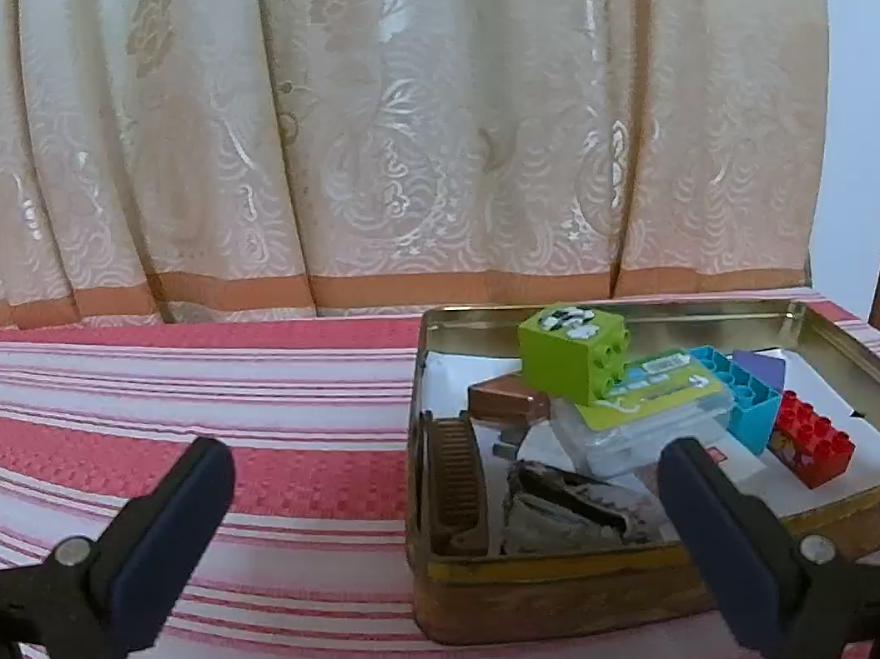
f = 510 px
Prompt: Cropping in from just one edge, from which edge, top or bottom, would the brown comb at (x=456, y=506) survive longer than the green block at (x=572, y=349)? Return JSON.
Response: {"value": "top"}

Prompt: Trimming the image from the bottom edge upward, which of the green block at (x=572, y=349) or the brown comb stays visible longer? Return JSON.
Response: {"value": "the green block"}

